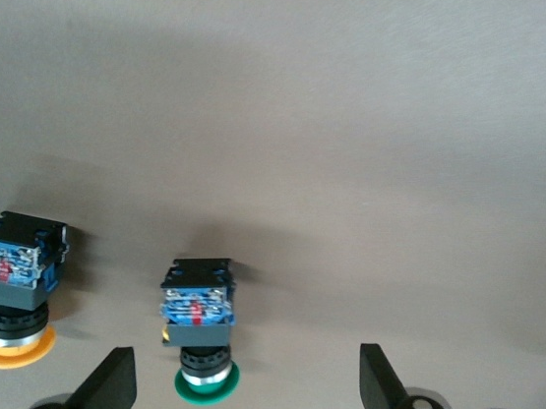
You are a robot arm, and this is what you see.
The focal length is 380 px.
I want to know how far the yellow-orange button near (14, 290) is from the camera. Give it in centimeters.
19.0

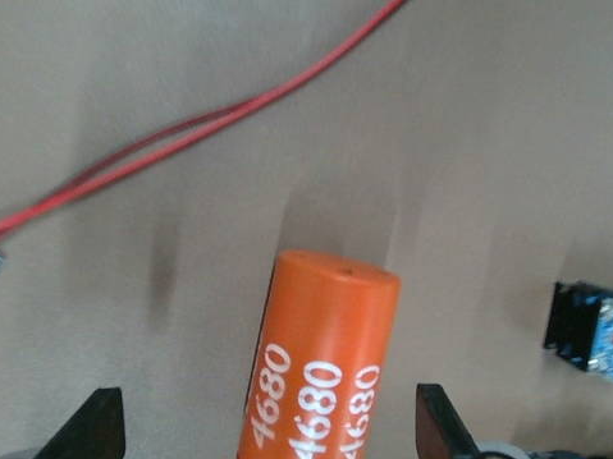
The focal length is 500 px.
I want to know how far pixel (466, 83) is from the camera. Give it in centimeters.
20.4

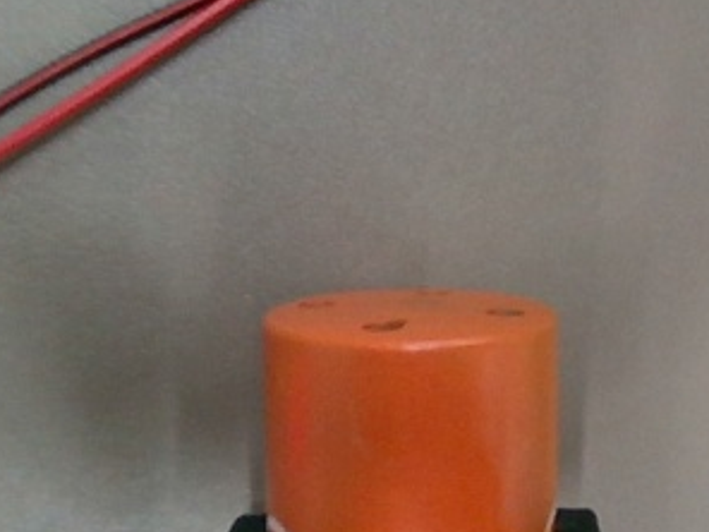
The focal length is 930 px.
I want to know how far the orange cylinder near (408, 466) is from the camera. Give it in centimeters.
12.6

